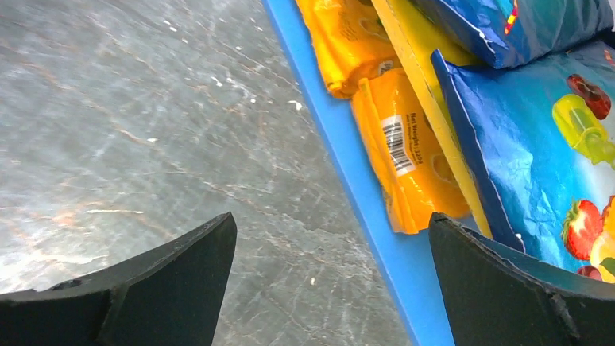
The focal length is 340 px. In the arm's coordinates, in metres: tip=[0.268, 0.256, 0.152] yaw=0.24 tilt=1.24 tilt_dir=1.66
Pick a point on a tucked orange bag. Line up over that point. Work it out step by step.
Tucked orange bag: at (408, 160)
Spot straight below the gripper: (260, 255)
Gap right in the picture ~ 0.095 m
Gap up in the picture ~ 0.069 m
Picture right, in the arm's axes = (cos(yaw), sin(yaw)) = (cos(0.24), sin(0.24)) = (0.971, 0.238)
Picture up, in the arm's axes = (-sin(yaw), cos(yaw)) = (-0.238, 0.971)
Move = gap right * picture right + gap up * picture up = 0.095 * (0.971, 0.238) + 0.069 * (-0.238, 0.971) = (0.076, 0.090) m
Target = tip + move = (0.268, 0.256) + (0.076, 0.090) = (0.344, 0.346) m
Distance to move = sqrt(0.076**2 + 0.090**2) = 0.118 m
Lined up to begin with (within 0.02 m)? 0.118 >= 0.02, so no
